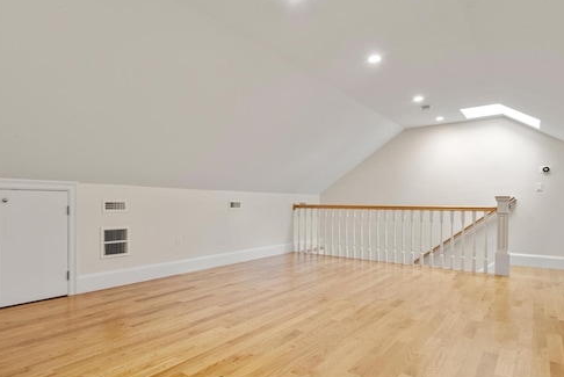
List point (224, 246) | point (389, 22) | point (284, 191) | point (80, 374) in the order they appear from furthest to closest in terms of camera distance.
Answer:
point (284, 191), point (224, 246), point (389, 22), point (80, 374)

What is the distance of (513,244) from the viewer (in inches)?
244

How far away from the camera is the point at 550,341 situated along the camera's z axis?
8.80 ft

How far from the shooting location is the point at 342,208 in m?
6.21

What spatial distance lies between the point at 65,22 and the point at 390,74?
330 cm

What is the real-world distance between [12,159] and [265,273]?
3.17 metres

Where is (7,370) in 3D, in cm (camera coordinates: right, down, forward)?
(-162, 108, 193)

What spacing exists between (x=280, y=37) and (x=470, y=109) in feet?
13.3

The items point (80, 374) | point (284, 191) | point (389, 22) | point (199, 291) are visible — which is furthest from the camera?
point (284, 191)

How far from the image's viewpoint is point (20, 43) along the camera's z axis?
228cm

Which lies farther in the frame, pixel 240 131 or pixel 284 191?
pixel 284 191

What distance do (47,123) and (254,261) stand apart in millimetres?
3694

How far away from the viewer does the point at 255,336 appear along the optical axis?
8.40 feet

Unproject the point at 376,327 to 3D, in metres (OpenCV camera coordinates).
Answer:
(0.74, 1.10, 2.83)

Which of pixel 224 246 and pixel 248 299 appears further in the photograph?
pixel 224 246

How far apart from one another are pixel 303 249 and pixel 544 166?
13.6 feet

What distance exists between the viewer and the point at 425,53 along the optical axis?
3656 millimetres

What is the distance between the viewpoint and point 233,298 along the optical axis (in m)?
3.56

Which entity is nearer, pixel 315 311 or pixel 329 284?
pixel 315 311

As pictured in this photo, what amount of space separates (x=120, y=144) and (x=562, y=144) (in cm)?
640

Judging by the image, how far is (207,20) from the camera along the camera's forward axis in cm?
290

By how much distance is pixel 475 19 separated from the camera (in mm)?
2904

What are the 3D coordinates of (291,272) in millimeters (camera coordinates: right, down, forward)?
(123, 1174, 4947)
